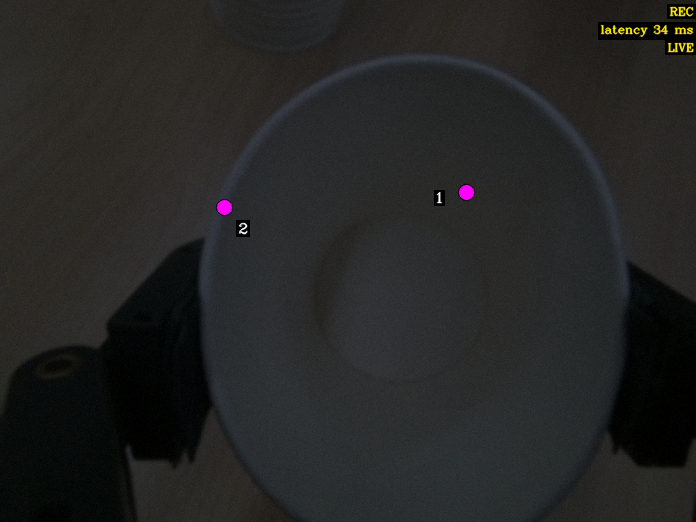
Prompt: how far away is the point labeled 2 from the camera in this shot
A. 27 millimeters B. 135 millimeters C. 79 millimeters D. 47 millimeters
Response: C

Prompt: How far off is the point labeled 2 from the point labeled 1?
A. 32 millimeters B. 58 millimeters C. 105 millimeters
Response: B

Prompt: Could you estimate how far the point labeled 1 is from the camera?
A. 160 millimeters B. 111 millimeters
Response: B

